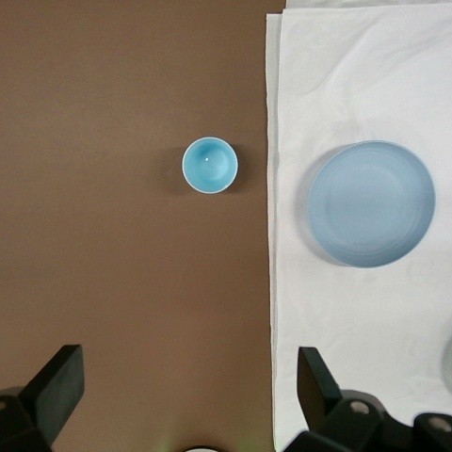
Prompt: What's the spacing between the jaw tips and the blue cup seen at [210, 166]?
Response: I'd put it at 44.3 cm.

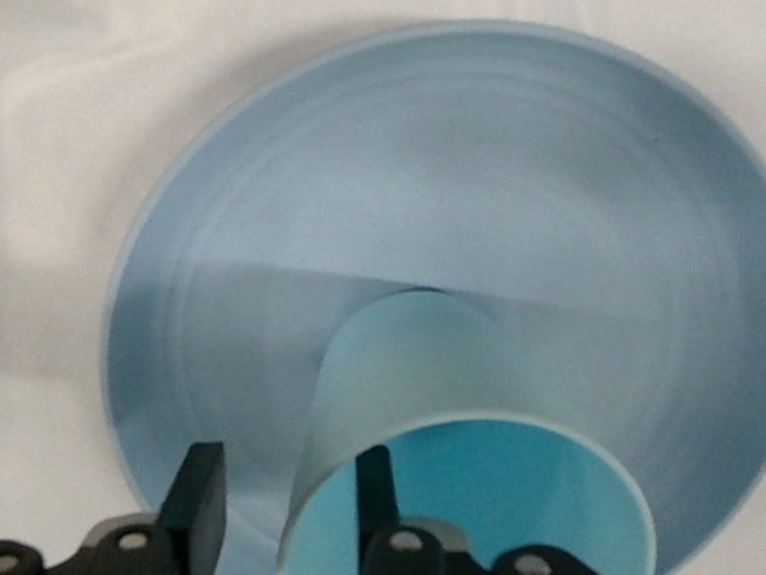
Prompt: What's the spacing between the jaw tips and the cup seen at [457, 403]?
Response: I'd put it at 5.4 cm.

